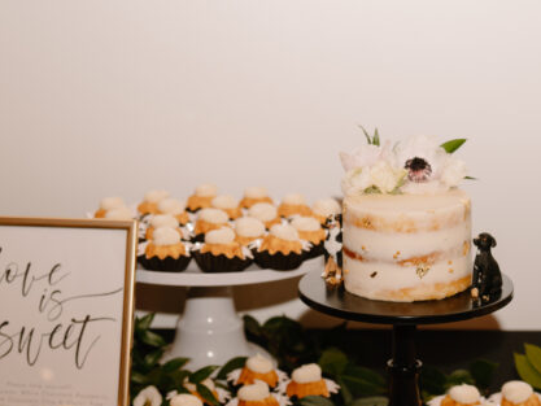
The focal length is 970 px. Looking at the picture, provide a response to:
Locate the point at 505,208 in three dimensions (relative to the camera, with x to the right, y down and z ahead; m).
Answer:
(0.44, 0.01, 1.81)

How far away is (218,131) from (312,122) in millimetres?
177

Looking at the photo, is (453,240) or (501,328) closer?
(453,240)

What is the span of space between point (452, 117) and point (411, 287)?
0.68 metres

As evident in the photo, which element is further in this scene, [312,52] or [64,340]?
[312,52]

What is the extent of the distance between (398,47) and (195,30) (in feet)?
1.23

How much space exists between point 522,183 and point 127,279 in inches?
32.9

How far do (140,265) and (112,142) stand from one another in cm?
47

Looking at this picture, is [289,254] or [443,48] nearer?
[289,254]

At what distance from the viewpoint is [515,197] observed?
5.92ft

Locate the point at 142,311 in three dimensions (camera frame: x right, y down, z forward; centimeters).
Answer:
(-26, 22, 196)

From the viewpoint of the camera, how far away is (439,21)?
175 centimetres

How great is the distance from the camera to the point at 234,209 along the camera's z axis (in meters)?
1.58

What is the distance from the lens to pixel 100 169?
1.88 metres

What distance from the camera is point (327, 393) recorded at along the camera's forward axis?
1405 mm

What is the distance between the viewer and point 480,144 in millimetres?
1784

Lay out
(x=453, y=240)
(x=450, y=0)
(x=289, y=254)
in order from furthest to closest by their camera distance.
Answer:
(x=450, y=0) > (x=289, y=254) > (x=453, y=240)

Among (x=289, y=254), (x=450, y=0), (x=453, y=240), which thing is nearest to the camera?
(x=453, y=240)

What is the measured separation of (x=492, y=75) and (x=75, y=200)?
826mm

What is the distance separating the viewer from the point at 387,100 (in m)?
1.78

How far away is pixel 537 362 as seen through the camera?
4.71ft

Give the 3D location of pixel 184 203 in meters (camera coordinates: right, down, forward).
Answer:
(-0.16, 0.00, 1.83)

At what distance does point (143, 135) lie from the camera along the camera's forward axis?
1.85 m
